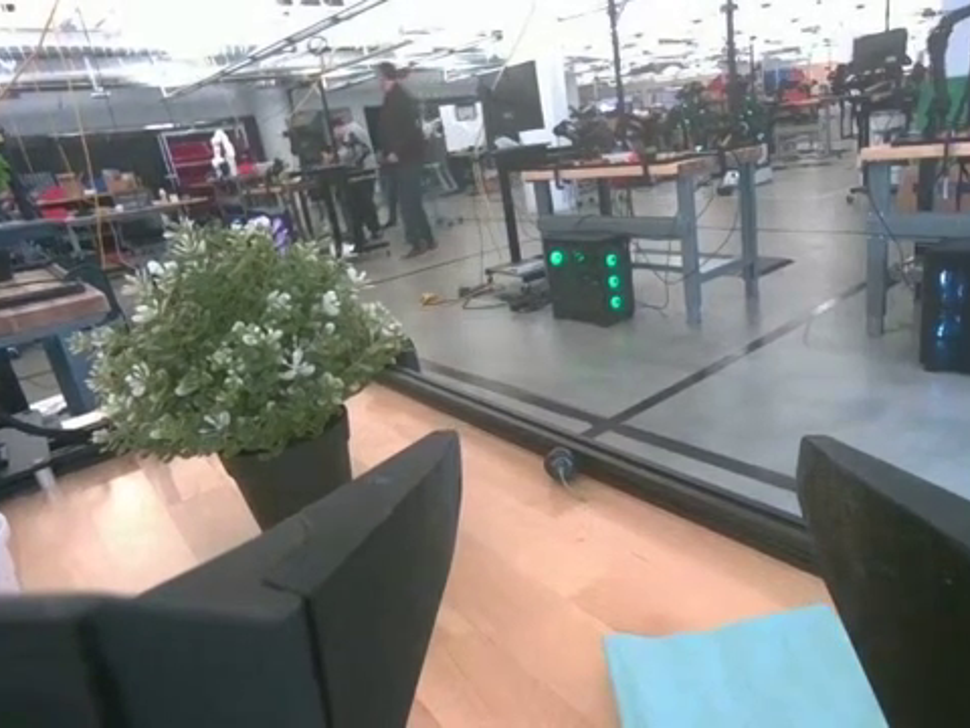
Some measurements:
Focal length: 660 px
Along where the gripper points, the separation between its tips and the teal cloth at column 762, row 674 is 12.4 centimetres.
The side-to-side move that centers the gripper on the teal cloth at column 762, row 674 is 7.3 centimetres right.
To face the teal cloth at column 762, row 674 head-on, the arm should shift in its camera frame down.
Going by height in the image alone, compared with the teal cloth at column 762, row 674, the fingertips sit higher.
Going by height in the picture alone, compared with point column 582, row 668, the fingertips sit higher.
